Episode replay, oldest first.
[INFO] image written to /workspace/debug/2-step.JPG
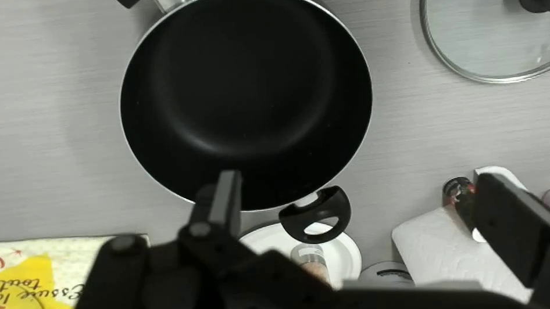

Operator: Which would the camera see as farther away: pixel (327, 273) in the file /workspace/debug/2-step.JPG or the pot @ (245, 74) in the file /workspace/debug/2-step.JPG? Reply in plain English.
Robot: My answer is pixel (327, 273) in the file /workspace/debug/2-step.JPG.
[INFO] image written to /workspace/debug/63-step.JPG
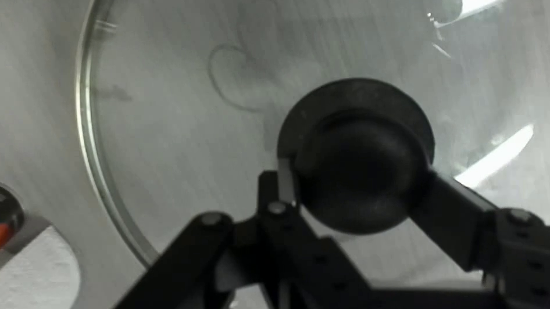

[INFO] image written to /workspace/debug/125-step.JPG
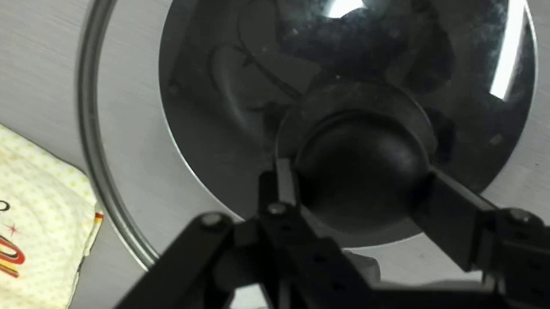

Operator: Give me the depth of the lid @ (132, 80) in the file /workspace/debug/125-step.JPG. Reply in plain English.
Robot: Close to 431 millimeters.
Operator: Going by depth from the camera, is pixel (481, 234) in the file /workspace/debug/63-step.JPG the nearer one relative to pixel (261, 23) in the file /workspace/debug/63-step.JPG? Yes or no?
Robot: yes
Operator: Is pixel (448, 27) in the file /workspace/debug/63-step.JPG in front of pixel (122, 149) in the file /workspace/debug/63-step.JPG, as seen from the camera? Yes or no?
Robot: yes
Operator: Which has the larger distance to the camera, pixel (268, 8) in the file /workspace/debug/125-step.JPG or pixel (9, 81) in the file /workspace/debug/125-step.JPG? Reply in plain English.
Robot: My answer is pixel (9, 81) in the file /workspace/debug/125-step.JPG.
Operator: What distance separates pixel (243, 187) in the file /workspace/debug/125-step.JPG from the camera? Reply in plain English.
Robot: Close to 211 millimeters.
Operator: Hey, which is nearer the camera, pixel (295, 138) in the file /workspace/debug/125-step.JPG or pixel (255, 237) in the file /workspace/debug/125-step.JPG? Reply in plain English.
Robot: Pixel (255, 237) in the file /workspace/debug/125-step.JPG is closest.
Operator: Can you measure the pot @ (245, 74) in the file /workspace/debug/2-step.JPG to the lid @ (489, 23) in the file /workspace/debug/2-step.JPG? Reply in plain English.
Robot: Around 289 millimeters, point to point.
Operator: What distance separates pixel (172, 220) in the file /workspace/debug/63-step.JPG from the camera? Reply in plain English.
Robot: It's about 273 millimeters away.
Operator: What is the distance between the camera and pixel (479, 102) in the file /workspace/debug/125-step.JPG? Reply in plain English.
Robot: The depth is 185 millimeters.
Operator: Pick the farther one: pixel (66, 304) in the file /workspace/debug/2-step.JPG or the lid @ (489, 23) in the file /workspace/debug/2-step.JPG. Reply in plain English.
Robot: I think pixel (66, 304) in the file /workspace/debug/2-step.JPG.
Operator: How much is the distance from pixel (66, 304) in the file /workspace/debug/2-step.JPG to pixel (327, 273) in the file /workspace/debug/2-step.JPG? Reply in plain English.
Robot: roughly 412 millimeters
